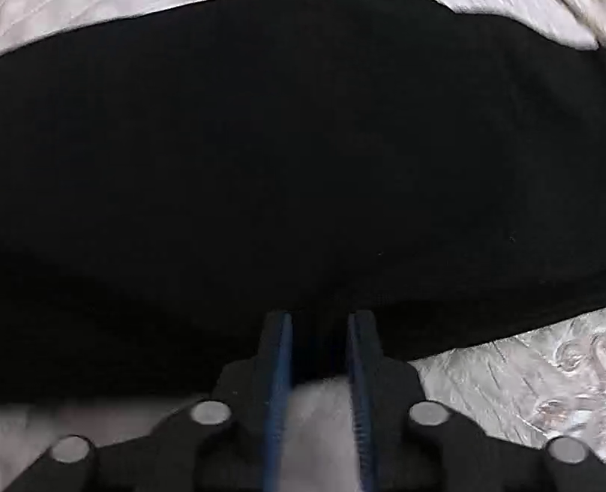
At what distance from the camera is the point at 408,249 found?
0.16 metres

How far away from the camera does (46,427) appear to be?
114 mm

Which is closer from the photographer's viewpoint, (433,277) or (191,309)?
(191,309)

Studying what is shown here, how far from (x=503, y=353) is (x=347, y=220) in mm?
81

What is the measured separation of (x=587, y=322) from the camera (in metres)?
0.18

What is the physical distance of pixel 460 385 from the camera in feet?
0.50

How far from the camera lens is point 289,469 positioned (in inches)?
5.02

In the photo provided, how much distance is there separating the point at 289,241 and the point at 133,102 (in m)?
0.08

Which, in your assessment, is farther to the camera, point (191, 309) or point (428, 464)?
point (191, 309)

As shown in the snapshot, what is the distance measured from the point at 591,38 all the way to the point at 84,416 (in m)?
0.53

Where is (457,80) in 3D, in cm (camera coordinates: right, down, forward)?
(8.0, -8.4, 21.6)

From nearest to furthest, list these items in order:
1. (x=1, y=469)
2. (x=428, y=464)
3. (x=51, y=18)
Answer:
1. (x=428, y=464)
2. (x=1, y=469)
3. (x=51, y=18)

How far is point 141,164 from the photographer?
151 mm

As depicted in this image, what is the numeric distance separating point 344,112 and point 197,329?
10.7cm

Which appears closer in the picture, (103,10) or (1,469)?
(1,469)

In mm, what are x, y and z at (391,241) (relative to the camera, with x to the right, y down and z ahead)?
(31, -2, 161)

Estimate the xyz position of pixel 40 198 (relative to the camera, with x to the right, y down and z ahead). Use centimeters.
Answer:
(-8.8, -1.4, 13.6)

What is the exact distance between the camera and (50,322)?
0.400ft

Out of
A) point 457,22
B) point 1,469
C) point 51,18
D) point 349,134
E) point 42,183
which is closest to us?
point 1,469

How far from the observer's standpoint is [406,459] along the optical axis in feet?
0.24

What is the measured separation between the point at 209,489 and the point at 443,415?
4.3cm

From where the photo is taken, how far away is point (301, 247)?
152mm

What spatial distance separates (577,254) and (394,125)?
0.10 m
